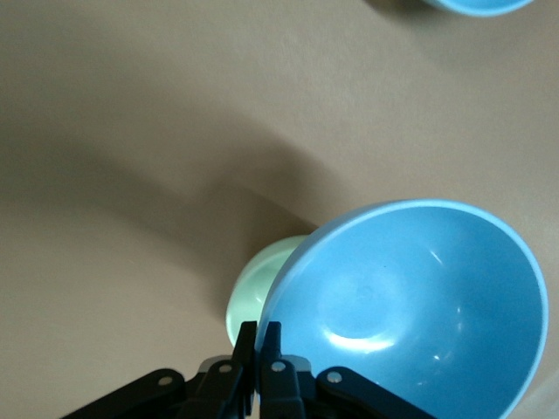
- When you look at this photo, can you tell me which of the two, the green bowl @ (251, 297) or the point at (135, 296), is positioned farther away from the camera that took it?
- The point at (135, 296).
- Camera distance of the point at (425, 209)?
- 15.1 centimeters.
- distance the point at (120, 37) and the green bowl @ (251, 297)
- 20.4 centimeters.
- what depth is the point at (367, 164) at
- 29.1 centimeters.
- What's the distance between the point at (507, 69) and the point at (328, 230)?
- 25.8 centimeters.
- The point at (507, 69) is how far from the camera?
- 27.8 centimeters.
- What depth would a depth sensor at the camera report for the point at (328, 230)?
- 12.8 centimeters.
